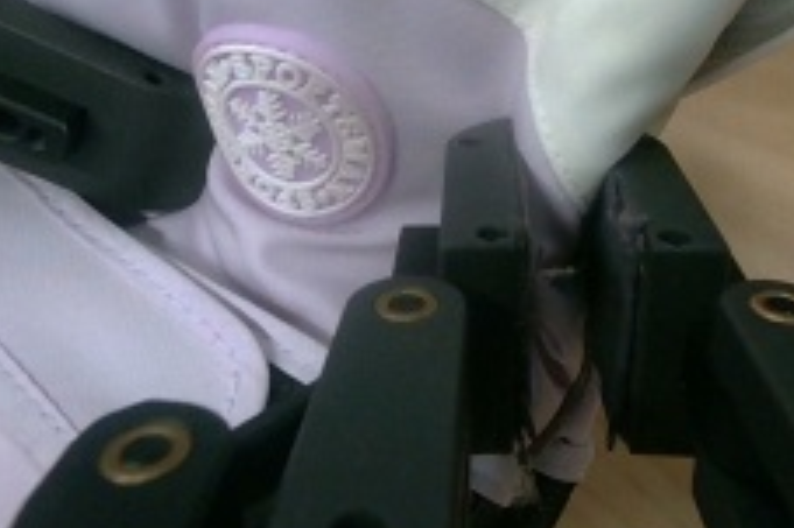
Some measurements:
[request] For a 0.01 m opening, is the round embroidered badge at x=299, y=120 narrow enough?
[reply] no
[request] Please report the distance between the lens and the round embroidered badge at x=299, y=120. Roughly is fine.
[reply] Looks like 10 cm.
